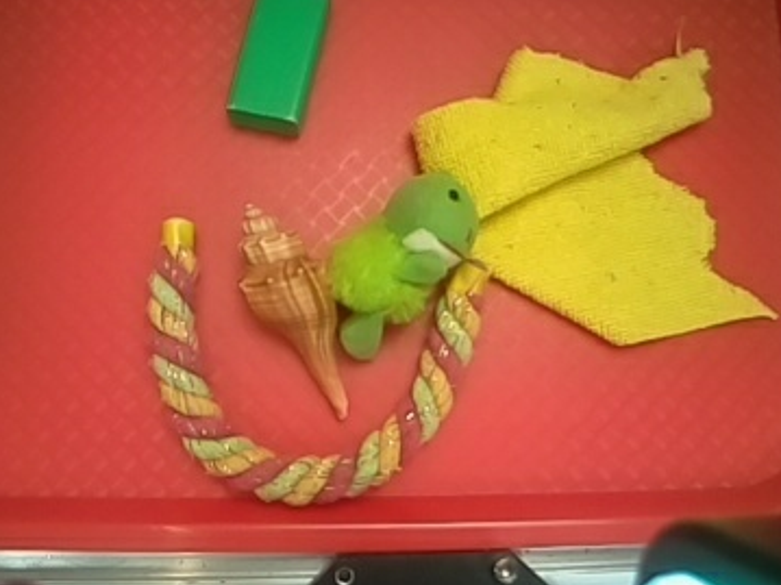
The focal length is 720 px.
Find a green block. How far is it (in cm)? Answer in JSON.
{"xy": [279, 51], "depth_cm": 29.2}
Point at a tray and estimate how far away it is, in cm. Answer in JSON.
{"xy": [16, 198], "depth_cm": 29.3}
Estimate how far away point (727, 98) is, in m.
0.303
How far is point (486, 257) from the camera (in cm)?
28.4
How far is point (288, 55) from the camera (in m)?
0.292
